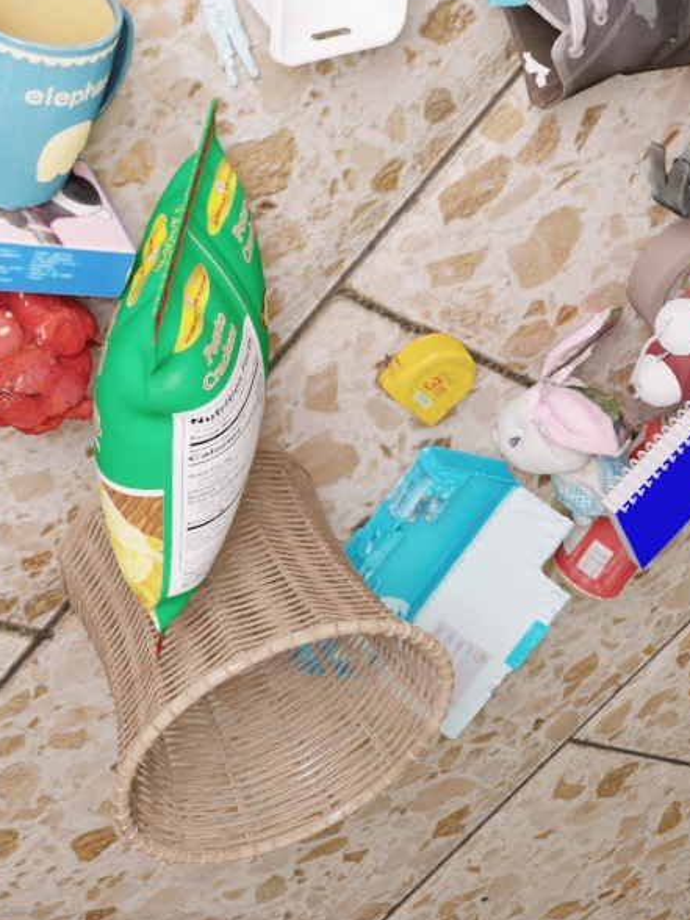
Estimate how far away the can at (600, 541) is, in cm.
119.7
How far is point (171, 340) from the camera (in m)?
0.755
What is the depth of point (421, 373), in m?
0.984
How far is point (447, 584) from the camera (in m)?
1.102
